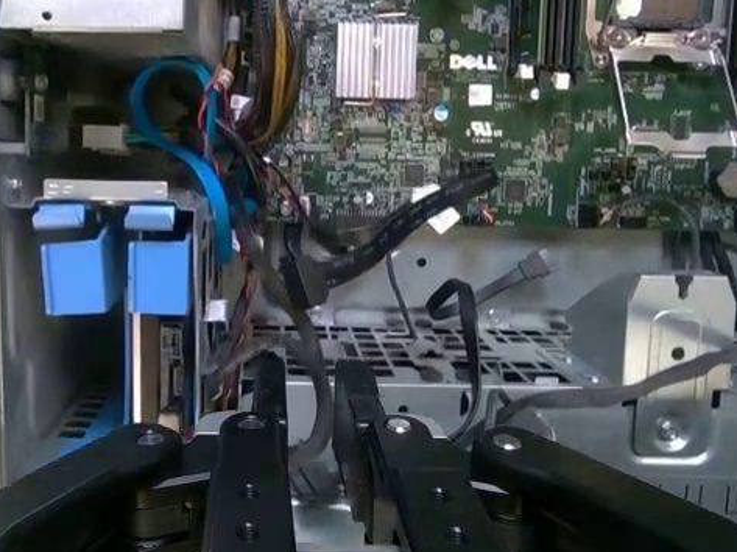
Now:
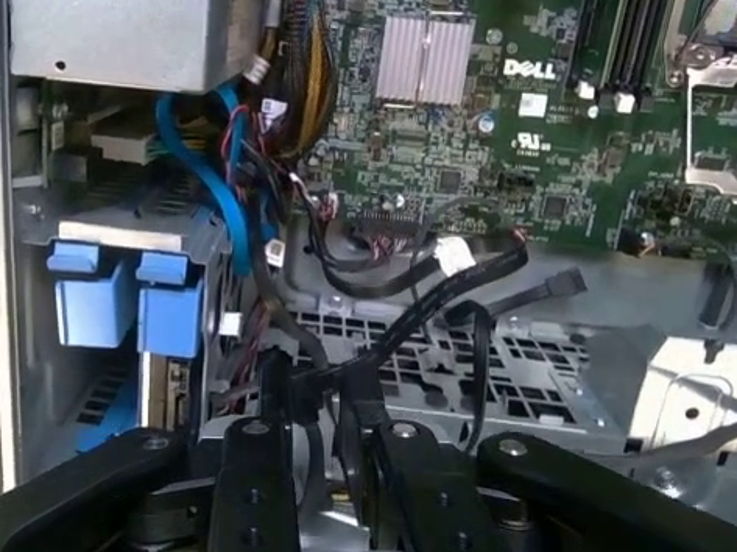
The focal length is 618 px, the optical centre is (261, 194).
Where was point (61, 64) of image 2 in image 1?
[47, 15]
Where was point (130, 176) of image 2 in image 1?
[107, 169]
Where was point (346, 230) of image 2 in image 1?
[320, 236]
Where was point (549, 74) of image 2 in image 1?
[490, 65]
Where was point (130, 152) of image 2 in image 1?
[107, 137]
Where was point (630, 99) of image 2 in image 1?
[565, 76]
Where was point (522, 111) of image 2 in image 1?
[471, 101]
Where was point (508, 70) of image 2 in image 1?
[454, 65]
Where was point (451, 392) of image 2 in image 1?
[444, 369]
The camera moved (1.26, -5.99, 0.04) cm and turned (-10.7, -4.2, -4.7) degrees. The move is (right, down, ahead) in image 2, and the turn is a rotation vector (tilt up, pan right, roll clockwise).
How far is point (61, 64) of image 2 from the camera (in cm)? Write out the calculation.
Match in image 1: (47, 15)
Lens distortion: small
Without the rotation = (47, 15) rotated by (10.7, 4.2, 4.7) degrees = (103, -130)
Disparity in y = -130 - 64 = -194 px
Pixels from centre = -130 - 194 = -324 px
Depth = (focal length * move down - pixels from centre * move ahead) / disparity = (618 * (-5.99) - (-324) * 0.04) / (-194) = (-3701.82 - (-12.96)) / (-194) = -3688.86 / (-194) = 19.0 cm
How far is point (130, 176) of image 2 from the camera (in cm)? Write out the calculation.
Match in image 1: (107, 169)
Lens distortion: small
Without the rotation = (107, 169) rotated by (10.7, 4.2, 4.7) degrees = (158, 42)
Disparity in y = 42 - 176 = -134 px
Pixels from centre = 42 - 194 = -152 px
Depth = (focal length * move down - pixels from centre * move ahead) / disparity = (618 * (-5.99) - (-152) * 0.04) / (-134) = (-3701.82 - (-6.08)) / (-134) = -3695.74 / (-134) = 27.6 cm
